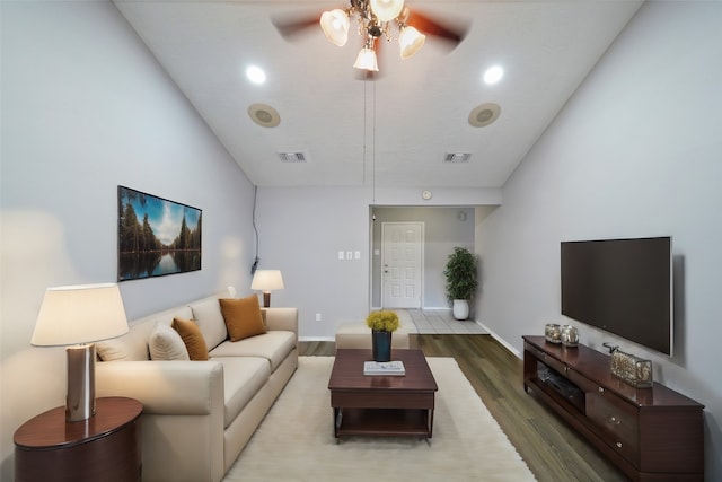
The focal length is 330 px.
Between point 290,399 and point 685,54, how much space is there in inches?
146

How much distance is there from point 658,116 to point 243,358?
3.41 meters

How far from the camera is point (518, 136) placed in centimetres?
370

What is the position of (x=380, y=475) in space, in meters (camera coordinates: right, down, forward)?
(0.11, 1.36, 1.94)

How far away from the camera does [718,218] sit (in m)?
1.81

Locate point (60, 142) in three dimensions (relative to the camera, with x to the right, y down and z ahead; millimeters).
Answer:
(-1687, -551, 1878)

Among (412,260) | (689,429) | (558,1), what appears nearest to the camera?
(689,429)

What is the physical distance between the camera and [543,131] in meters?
3.62

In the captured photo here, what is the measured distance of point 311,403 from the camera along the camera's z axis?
284 centimetres

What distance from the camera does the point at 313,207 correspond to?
4910 millimetres

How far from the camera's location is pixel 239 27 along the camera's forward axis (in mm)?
2535

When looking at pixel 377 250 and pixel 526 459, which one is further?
pixel 377 250

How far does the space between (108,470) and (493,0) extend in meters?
3.46

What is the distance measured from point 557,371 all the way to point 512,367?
116 centimetres

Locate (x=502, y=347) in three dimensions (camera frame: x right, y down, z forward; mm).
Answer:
(1924, 1441, 4547)

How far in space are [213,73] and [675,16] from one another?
335 centimetres

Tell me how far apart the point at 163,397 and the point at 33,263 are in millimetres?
961

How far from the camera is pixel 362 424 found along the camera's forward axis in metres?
2.32

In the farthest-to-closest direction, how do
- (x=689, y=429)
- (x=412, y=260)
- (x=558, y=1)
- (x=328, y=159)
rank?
(x=412, y=260) > (x=328, y=159) > (x=558, y=1) > (x=689, y=429)

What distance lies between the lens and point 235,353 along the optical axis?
2.78 metres

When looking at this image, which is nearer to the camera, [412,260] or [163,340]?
[163,340]

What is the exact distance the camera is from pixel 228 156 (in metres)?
4.09

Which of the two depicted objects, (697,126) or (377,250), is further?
(377,250)
